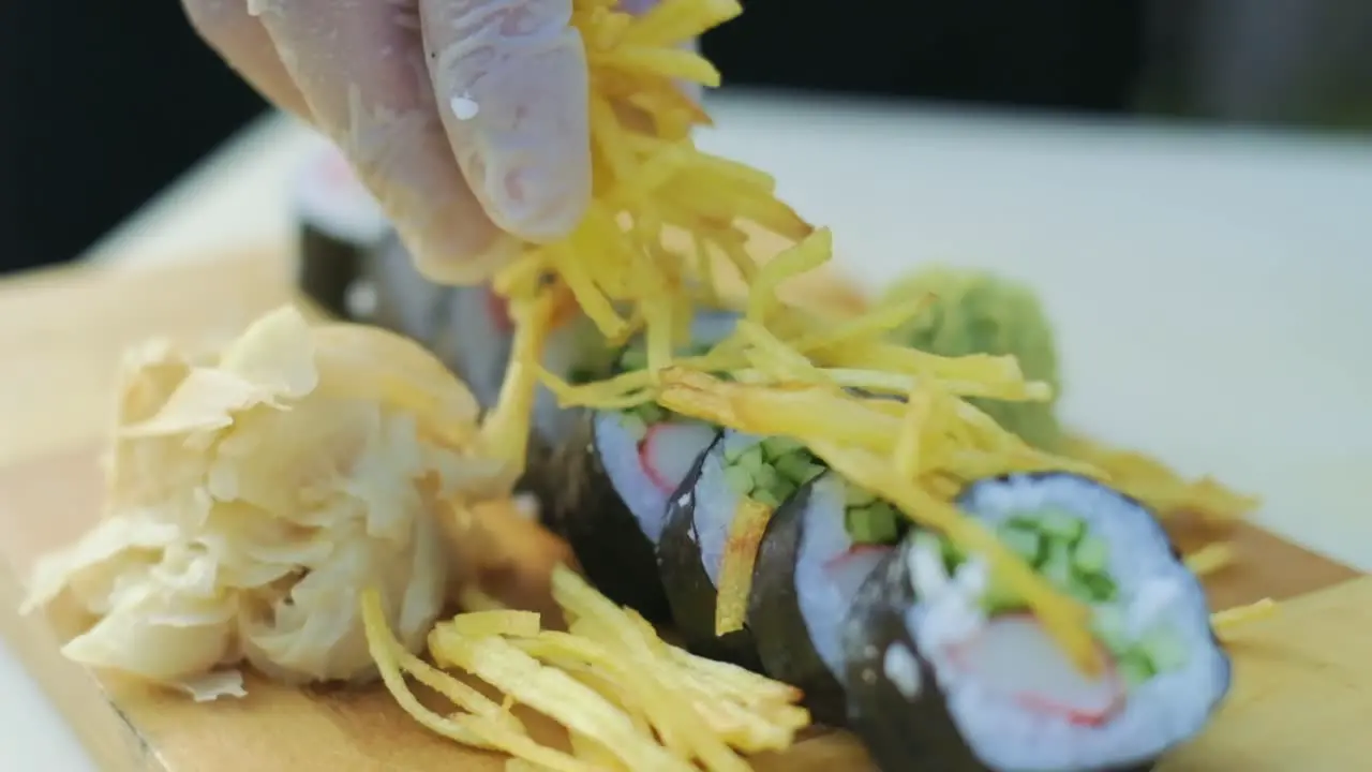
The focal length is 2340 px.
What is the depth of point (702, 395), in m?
0.364
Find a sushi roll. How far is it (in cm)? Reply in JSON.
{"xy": [1009, 665], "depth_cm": 32.2}
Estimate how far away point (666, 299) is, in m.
0.407
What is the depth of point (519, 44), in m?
0.387
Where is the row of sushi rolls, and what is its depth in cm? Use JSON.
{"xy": [880, 565], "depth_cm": 34.4}
